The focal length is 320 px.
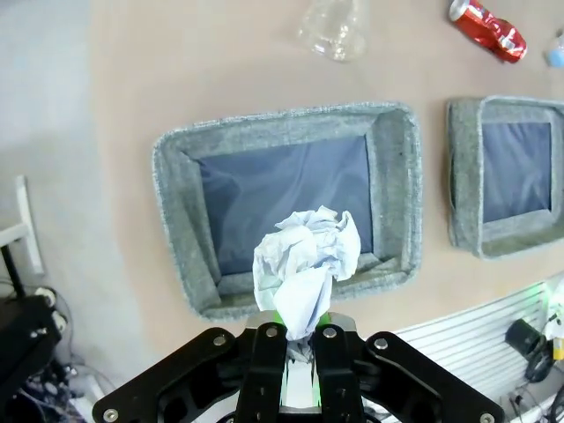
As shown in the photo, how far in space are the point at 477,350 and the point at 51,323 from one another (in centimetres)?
170.6

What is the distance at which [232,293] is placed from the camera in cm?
41.8

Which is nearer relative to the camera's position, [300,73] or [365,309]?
[300,73]

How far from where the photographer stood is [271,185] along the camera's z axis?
1.304ft

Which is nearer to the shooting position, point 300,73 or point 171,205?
point 171,205

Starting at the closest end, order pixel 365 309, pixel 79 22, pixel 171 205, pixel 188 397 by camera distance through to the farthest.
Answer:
pixel 188 397, pixel 171 205, pixel 365 309, pixel 79 22

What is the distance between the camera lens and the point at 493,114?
39.9 cm

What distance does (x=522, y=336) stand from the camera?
63.2cm

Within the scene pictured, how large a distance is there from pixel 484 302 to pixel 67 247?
1581 mm

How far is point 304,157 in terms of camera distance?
15.49 inches

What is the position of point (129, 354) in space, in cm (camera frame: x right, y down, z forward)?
(-79.3, 71.3, 139.7)

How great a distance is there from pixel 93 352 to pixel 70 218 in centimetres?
73.9

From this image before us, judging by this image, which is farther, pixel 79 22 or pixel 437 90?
pixel 79 22

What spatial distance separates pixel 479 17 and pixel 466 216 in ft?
0.936

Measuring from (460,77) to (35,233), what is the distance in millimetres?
1719

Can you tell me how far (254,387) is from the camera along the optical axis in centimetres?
8.2

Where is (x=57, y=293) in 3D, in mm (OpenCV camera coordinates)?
(-1150, 394, 1298)

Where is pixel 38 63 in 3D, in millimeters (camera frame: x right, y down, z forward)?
(-1150, -710, 1044)

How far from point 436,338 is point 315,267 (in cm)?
67.6

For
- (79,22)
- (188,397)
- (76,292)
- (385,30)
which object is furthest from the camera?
(76,292)

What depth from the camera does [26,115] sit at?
109.7 cm

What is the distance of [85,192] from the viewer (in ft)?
3.973

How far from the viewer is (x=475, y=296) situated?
1.553 feet
